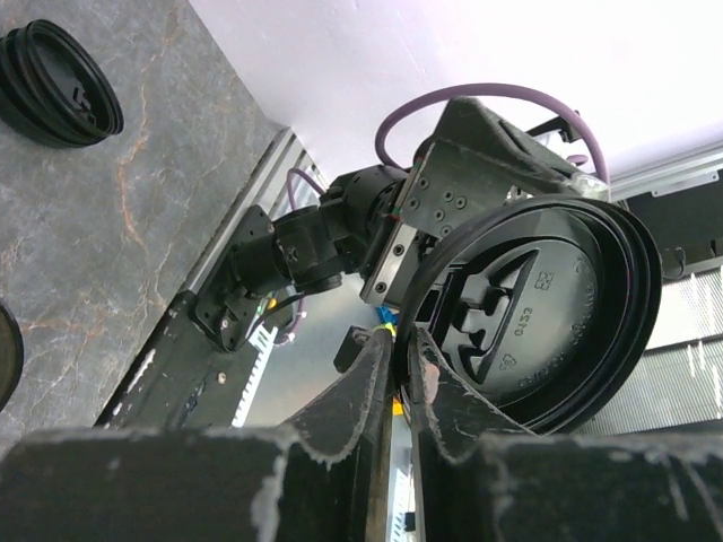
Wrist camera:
Figure out whether the spot at pixel column 87, row 215 or the spot at pixel column 377, row 70 is nearer the camera.
=> spot at pixel column 87, row 215
Say whether the spot at pixel column 262, row 206 sits closer to the lens than the spot at pixel column 118, row 95 does.
=> Nope
Distance of the spot at pixel column 667, row 204 from the lens? (in centimetres)
=> 87.9
distance from camera to the spot at pixel column 38, row 488? (in centimetres)
=> 3.3
what is distance of the spot at pixel column 284, row 129 to the camera
(in centimetres)
=> 78.3
